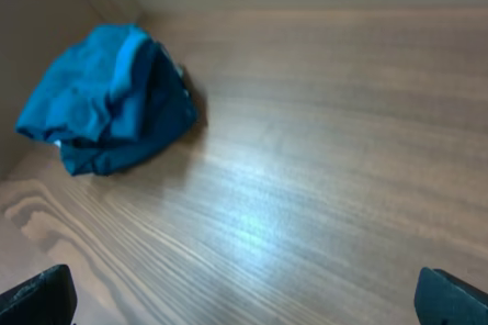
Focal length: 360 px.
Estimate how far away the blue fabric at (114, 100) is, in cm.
61.9
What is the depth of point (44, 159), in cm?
82.1
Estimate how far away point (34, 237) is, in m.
0.680
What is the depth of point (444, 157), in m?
0.436
